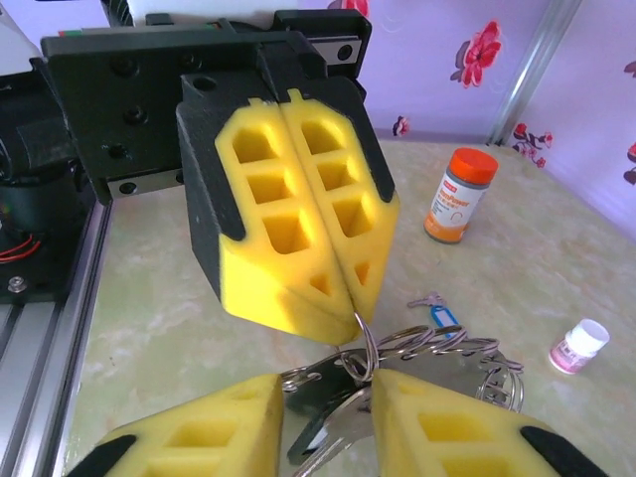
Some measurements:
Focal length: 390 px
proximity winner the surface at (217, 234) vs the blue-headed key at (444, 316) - the surface at (217, 234)
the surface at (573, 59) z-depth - 688 millimeters
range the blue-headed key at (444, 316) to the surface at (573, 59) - 601 millimeters
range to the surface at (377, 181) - 107 millimeters
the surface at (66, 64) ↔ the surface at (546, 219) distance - 635 millimeters
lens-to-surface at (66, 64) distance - 92 millimeters
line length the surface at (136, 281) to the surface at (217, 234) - 307 millimeters
